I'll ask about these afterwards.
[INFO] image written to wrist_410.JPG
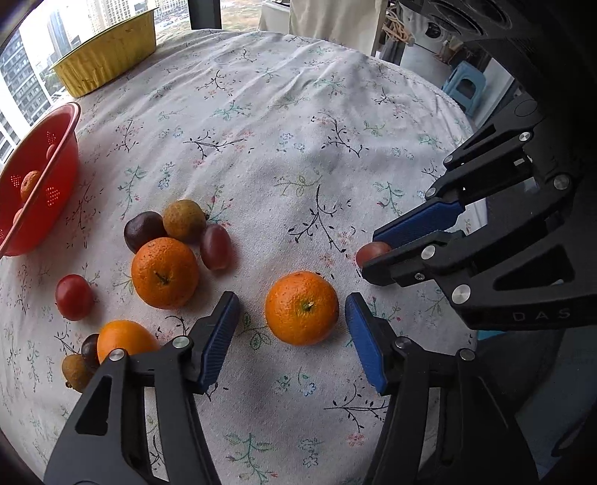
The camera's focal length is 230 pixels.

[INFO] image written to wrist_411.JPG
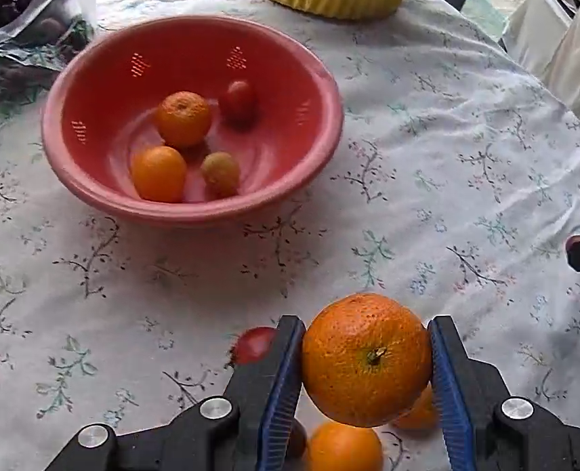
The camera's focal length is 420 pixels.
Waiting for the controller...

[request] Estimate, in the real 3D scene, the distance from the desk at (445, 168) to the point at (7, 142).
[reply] 365 millimeters
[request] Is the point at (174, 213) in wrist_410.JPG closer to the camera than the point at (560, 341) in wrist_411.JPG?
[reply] Yes
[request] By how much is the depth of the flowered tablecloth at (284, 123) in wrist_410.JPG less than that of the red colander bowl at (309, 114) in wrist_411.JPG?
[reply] 99 millimeters
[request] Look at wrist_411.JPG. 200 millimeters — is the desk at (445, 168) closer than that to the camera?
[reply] No
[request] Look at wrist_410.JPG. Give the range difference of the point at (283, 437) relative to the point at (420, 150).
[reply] -94 millimeters
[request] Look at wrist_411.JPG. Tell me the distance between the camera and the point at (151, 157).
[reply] 246 millimeters
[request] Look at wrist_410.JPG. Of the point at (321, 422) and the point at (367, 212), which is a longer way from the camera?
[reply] The point at (367, 212)
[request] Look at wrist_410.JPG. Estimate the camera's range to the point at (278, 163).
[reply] 161 millimeters
